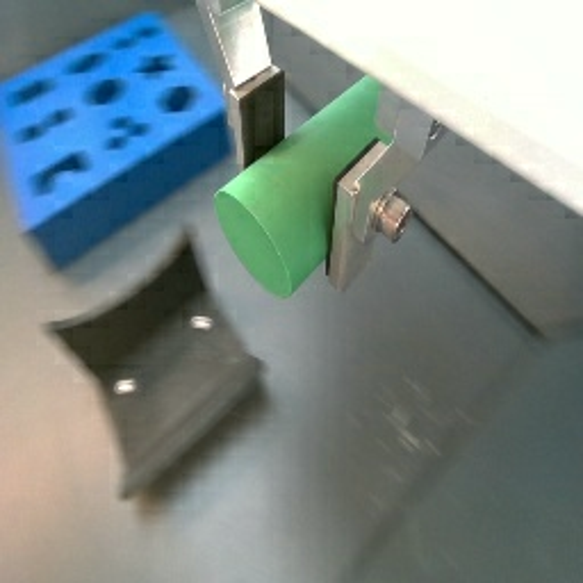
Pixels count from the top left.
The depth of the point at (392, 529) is 24.3 centimetres.
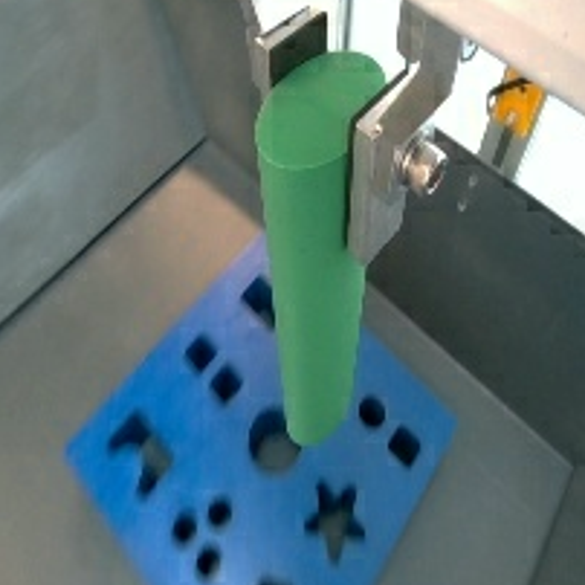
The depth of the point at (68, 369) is 44.9 centimetres.
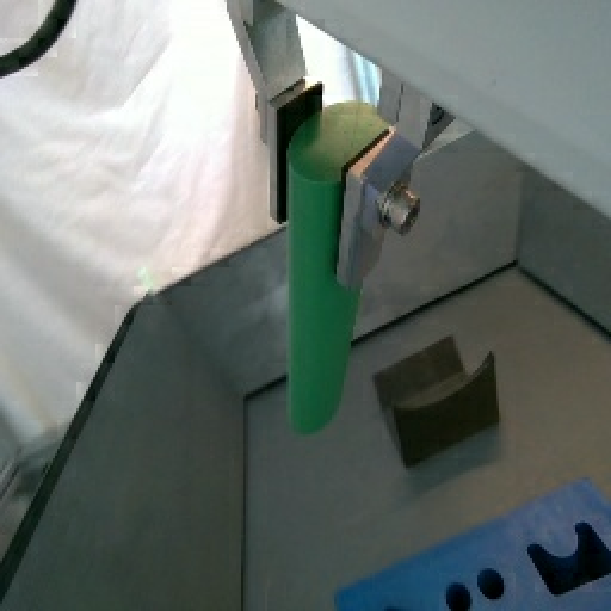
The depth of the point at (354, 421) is 52.9 centimetres.
